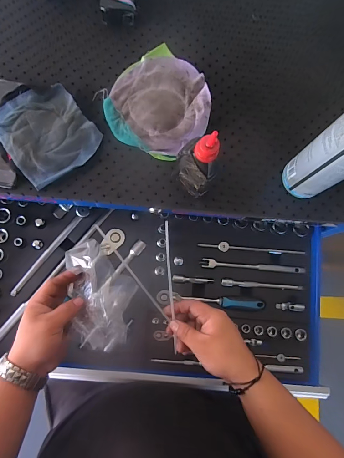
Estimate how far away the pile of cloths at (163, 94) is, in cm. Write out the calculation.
Endpoints: (189, 63), (124, 144)
Physical span ≈ 15.9 cm
Apparent span = sqrt((189 - 124)^2 + (144 - 63)^2) = 104 px
Focal length ≈ 280 px
Distance from the camera = focal length * physical span / apparent span = 280 * 15.9 / 104 = 42.8 cm
